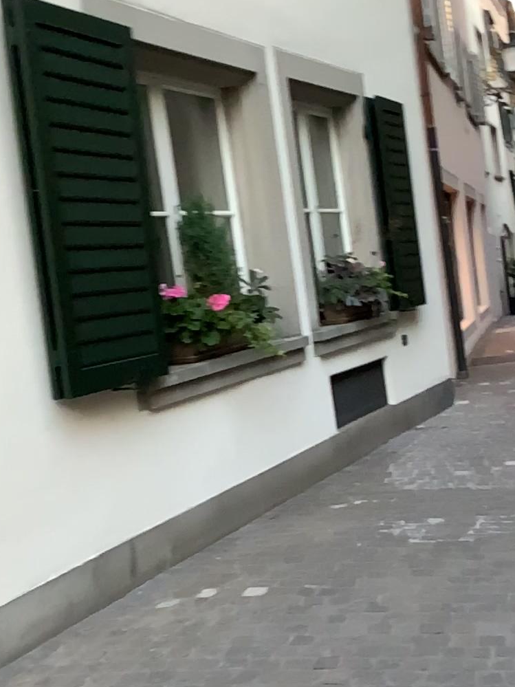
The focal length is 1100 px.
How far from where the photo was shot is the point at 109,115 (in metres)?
4.74

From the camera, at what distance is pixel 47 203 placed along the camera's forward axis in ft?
14.2

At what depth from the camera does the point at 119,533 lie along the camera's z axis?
4.74 meters

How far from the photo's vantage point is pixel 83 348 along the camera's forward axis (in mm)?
4536

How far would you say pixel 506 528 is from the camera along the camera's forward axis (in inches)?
191

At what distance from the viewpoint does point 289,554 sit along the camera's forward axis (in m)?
4.82
